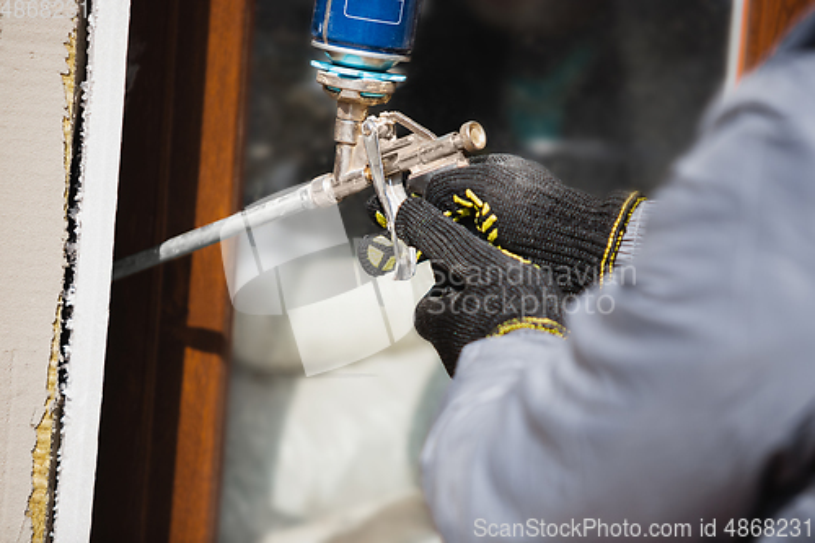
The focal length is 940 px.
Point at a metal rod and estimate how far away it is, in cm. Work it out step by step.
Pixel: (217, 230)
Endpoints: (113, 273), (310, 194)
Apparent span = sqrt((310 - 113)^2 + (273 - 194)^2) = 212 px
True span: about 16.9 cm
Depth = focal length * true span / apparent span = 940 * 16.9 / 212 = 74.9 cm
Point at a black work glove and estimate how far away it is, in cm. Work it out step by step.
Pixel: (532, 217)
Endpoints: (369, 201), (620, 240)
Apparent span = sqrt((620 - 369)^2 + (240 - 201)^2) = 254 px
True span: about 18.0 cm
Depth = focal length * true span / apparent span = 940 * 18.0 / 254 = 66.6 cm
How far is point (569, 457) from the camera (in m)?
0.390
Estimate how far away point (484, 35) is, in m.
0.843
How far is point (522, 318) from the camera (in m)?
0.561
